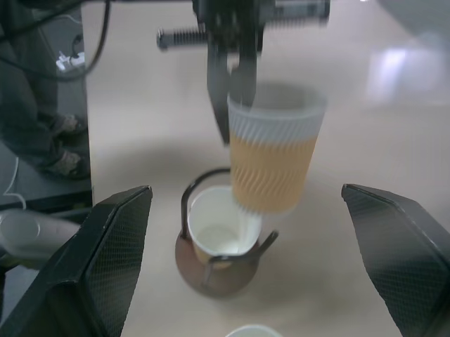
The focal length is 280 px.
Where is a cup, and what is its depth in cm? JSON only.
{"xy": [274, 133], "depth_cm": 15.6}
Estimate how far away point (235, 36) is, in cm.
17.0
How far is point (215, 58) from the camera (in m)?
0.181
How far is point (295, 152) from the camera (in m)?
0.166
